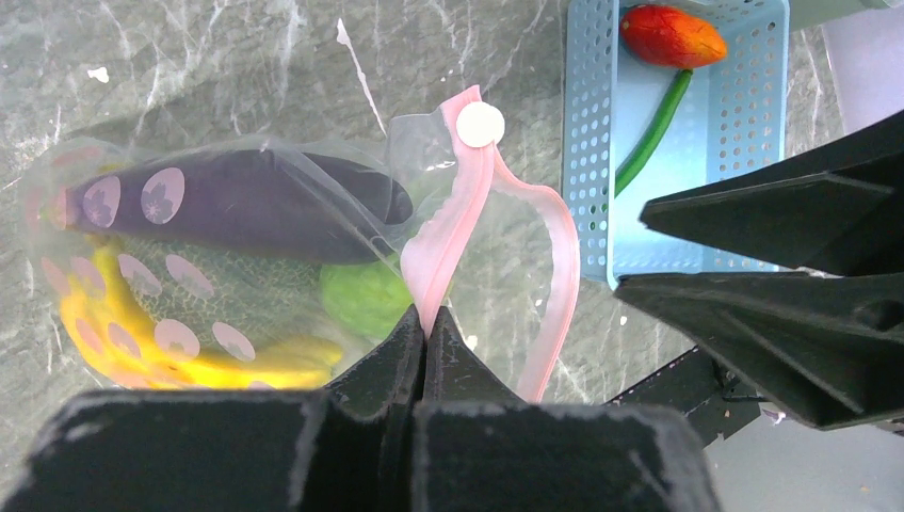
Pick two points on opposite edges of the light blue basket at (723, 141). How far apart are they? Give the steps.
Real span ≈ 21.7 cm
Edges: (564, 144), (783, 144)
Apparent span = 783 − 564 = 219 px
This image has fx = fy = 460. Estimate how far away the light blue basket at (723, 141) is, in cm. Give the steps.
Depth = focal length × real span / apparent span = 460 × 21.7 / 219 = 45.6 cm
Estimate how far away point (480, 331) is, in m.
0.432
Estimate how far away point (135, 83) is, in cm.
33.1
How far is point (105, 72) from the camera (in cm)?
32.4
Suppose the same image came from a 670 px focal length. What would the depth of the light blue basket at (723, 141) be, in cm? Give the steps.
Depth = focal length × real span / apparent span = 670 × 21.7 / 219 = 66.4 cm
